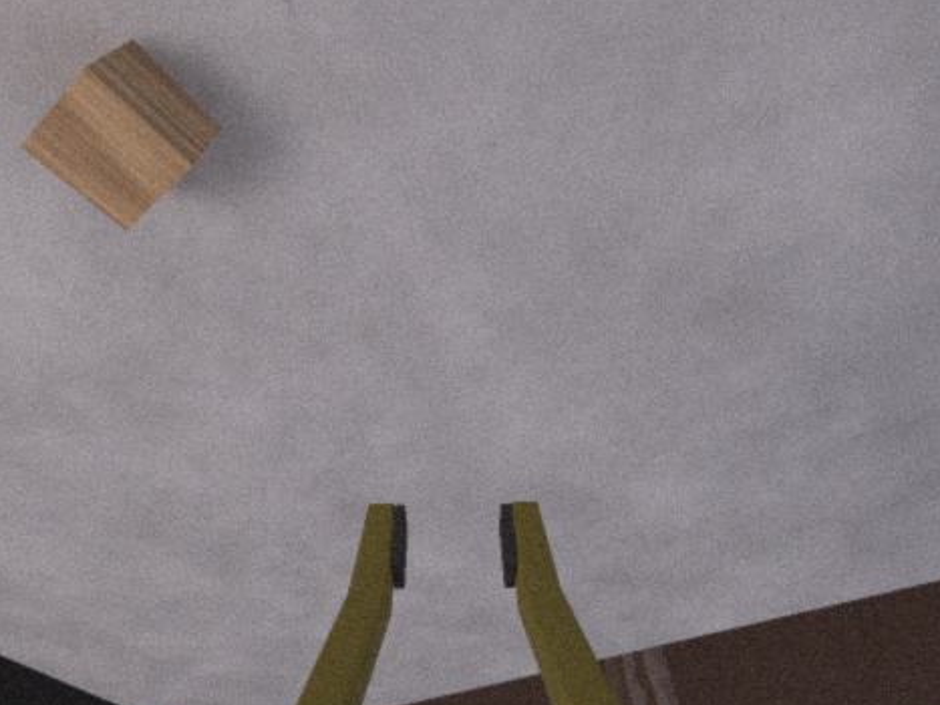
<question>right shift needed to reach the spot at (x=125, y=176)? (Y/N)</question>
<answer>N.</answer>
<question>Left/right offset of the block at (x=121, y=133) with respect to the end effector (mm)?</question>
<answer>Left by 90 mm.</answer>
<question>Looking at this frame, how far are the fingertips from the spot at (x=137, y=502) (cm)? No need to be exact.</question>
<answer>Approx. 25 cm.</answer>
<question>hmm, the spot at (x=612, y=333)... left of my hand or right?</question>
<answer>Right.</answer>
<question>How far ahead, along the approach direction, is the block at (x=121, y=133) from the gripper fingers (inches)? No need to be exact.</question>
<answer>Approx. 3 in.</answer>
